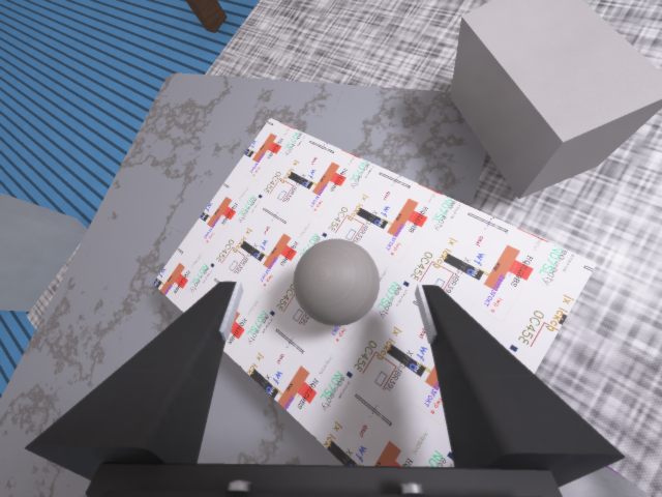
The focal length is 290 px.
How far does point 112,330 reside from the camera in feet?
0.742

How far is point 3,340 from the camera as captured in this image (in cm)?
111.6

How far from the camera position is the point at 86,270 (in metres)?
0.252

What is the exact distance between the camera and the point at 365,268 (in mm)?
119

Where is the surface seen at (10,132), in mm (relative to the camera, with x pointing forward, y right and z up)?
(1520, -1690, 614)

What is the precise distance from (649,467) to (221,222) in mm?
246

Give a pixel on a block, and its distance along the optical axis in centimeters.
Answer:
[549, 88], 12.6 centimeters

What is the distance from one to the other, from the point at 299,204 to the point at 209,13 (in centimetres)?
149.1

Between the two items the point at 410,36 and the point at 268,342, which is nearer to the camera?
the point at 268,342

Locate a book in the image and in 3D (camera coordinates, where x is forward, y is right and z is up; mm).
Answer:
(387, 351), at (138, 27, -49)

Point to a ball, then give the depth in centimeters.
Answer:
(336, 282), 11.4 centimeters

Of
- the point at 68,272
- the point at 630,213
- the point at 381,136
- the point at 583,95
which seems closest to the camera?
the point at 583,95

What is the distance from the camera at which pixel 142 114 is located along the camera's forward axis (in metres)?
1.256

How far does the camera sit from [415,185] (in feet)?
0.514

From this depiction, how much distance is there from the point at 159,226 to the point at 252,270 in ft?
0.411

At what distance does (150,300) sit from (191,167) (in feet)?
0.380

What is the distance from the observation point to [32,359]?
0.241 meters

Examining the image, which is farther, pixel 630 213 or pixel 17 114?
pixel 17 114

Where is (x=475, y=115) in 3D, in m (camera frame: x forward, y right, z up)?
(0.178, 0.089, 0.082)

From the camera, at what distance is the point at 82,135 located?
4.385 feet
